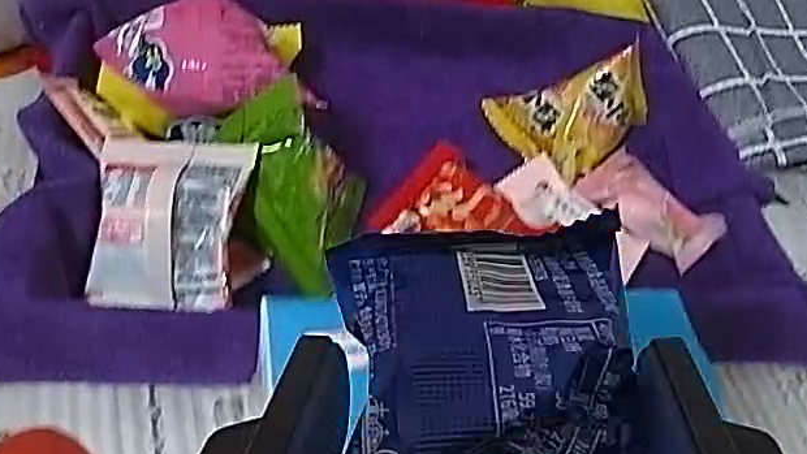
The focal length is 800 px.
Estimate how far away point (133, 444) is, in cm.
25.1
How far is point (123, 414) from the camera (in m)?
0.26
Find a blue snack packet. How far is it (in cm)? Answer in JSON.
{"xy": [492, 340], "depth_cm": 11.4}
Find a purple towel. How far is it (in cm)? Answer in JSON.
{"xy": [406, 69], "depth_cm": 43.3}
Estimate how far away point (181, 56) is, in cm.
31.4
